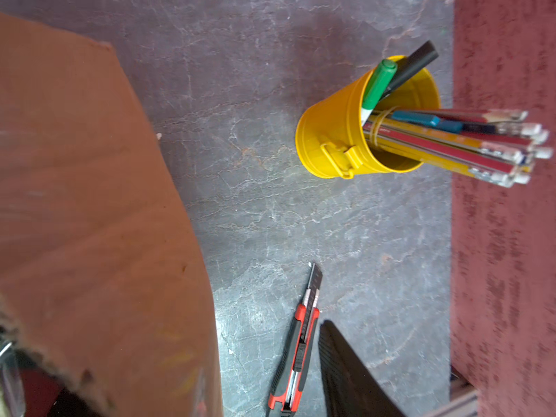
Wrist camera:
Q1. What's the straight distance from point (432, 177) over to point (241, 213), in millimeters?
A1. 316 mm

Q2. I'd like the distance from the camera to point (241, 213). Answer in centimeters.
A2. 28 cm

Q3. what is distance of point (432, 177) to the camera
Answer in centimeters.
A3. 39 cm

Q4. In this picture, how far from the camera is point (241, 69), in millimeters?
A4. 266 mm

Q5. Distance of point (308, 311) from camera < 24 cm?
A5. no

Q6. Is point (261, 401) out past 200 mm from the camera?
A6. yes

